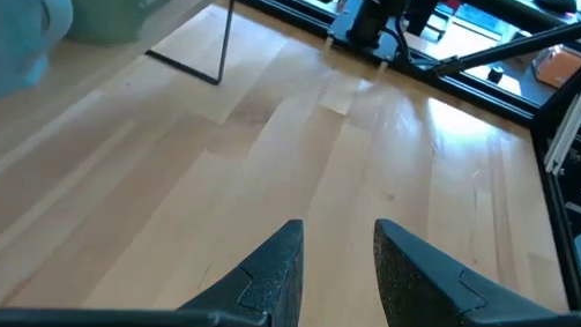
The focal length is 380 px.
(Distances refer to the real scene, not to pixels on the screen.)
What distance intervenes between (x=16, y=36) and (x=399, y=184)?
420 millimetres

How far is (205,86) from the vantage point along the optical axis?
1.713 feet

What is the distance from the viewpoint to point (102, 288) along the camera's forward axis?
313mm

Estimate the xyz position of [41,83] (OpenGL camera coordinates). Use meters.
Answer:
(-0.162, 0.052, -0.247)

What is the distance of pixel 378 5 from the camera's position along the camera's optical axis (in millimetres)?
635

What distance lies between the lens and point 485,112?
0.683 m

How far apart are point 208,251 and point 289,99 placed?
0.887 feet

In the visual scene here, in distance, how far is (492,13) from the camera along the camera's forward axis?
101.6 cm

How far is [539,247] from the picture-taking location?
48.3 centimetres

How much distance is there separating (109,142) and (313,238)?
9.72 inches

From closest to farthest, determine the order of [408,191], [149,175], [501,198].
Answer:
1. [149,175]
2. [408,191]
3. [501,198]

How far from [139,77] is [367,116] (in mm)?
329

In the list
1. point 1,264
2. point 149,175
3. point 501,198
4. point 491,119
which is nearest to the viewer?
point 1,264

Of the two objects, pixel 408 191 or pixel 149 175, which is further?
pixel 408 191

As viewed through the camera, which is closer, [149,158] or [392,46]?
[149,158]

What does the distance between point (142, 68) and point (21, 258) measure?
0.943ft

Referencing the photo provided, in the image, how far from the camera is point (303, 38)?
2.238ft

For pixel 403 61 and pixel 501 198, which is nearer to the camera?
pixel 501 198

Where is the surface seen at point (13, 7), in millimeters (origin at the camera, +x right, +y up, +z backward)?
(-146, 82, -201)

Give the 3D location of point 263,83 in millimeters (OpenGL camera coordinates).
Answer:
(-39, 118, -559)

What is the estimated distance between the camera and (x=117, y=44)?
293 mm

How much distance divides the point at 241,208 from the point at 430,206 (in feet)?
0.807

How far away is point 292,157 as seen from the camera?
47.2cm
